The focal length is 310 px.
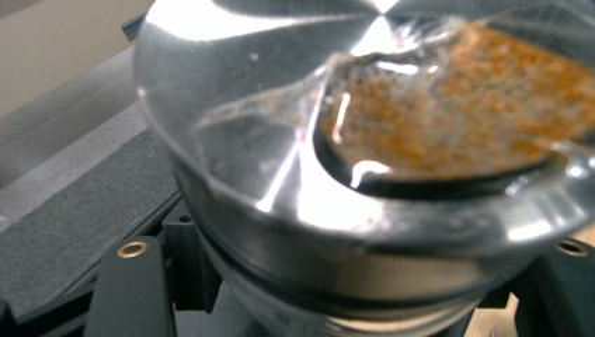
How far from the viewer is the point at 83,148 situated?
141.5cm

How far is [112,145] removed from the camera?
4.670 feet

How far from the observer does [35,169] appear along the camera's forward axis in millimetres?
1350

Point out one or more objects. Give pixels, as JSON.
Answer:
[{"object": "lid", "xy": [295, 162]}]

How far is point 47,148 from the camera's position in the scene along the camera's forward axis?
141.0 cm

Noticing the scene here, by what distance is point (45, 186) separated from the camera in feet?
4.267

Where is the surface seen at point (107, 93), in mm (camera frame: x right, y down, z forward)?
(-1015, -402, 1612)

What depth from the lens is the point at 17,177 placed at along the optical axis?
132.4 centimetres

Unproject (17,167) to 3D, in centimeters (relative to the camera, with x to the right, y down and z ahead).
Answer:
(-125.2, -0.5, 135.0)

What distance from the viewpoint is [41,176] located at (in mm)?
1331

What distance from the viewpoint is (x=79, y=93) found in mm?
1605
